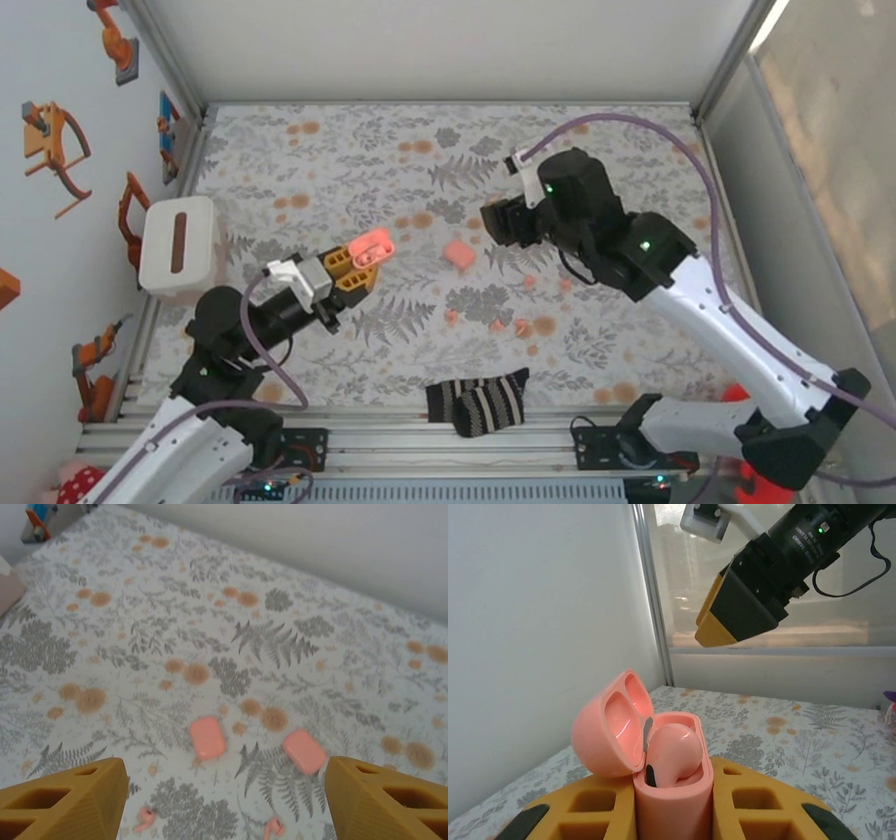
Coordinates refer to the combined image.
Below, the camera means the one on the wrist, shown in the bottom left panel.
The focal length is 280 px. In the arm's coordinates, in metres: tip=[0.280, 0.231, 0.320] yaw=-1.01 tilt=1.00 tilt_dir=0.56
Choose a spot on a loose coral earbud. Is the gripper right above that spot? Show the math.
Loose coral earbud: pixel (145, 819)
Spot straight below the gripper: (226, 819)
Gap right in the image ≈ -0.105 m
Gap up in the image ≈ 0.000 m
Image right, in the arm's axes = (cos(yaw), sin(yaw)) = (cos(-1.01), sin(-1.01)) = (0.532, -0.847)
Image up, in the arm's axes = (-sin(yaw), cos(yaw)) = (0.847, 0.532)
Move = gap right * image right + gap up * image up = -0.105 * (0.532, -0.847) + 0.000 * (0.847, 0.532) = (-0.056, 0.089) m
Goal = tip + move = (0.280, 0.231) + (-0.056, 0.089) = (0.224, 0.320) m
Distance to move = sqrt((-0.056)^2 + 0.089^2) = 0.105 m
Lined up (within 0.02 m)? 0.105 >= 0.02, so no
